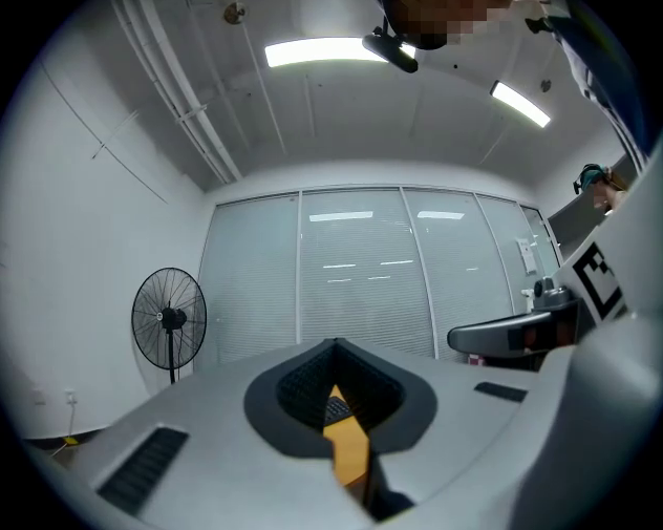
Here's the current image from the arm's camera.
Q1. I'm trying to tell which is farther from the camera, the point at (394, 343) or the point at (272, 225).
A1. the point at (272, 225)

Q2. the depth at the point at (282, 236)?
A2. 1.44 m

Q3. Determine the distance from the point at (303, 319) to the point at (394, 343).
A3. 0.73 m

Q4. Can you tell me whether the point at (303, 319) or the point at (334, 206) is closer to the camera?
A4. the point at (303, 319)

Q5. How far is the point at (272, 225) located from the point at (339, 266)?
A5. 0.79 m

Q6. How far into the scene is the point at (272, 289), counting from the camera?
A6. 1.28 m

Q7. Checking: how far is the point at (272, 289) from the point at (282, 236)?
A7. 0.50 m

